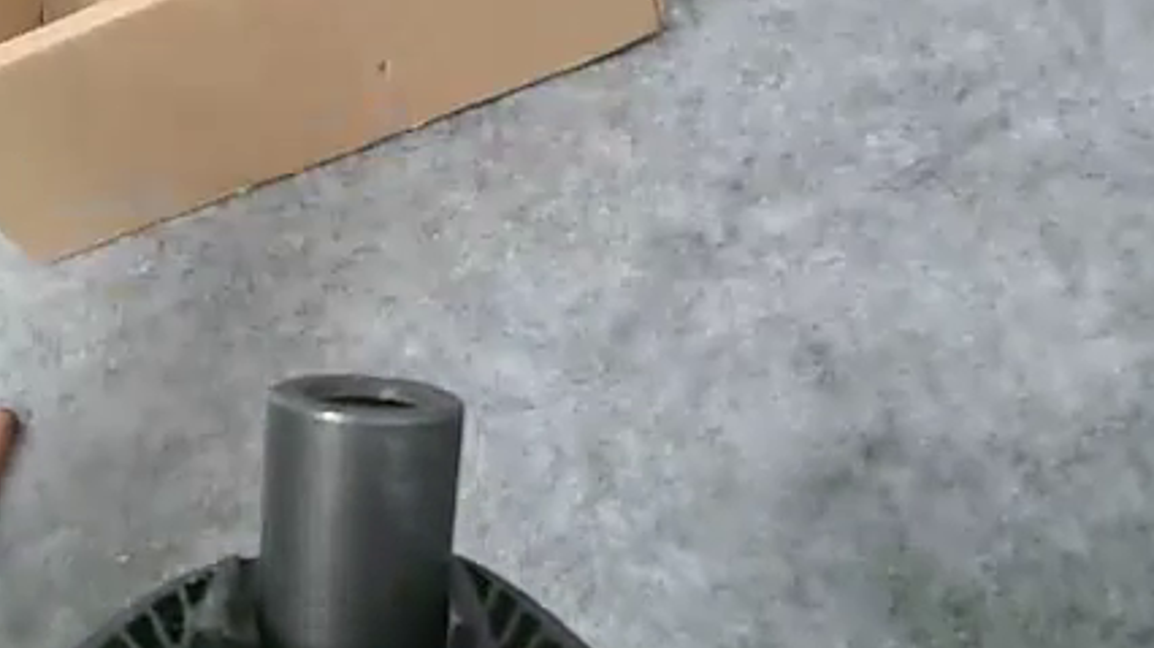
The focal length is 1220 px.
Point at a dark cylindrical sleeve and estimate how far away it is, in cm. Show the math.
Pixel: (361, 540)
Endpoints: (256, 570), (448, 584)
Size in pixels = sqrt((448 - 256)**2 + (584 - 570)**2) = 193 px
Physical size ~ 1.9 cm
Depth = focal length * physical size / size in pixels = 1220 * 1.9 / 193 = 12.0 cm
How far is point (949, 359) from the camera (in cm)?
24.1
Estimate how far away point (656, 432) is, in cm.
25.6
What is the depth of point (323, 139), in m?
0.323
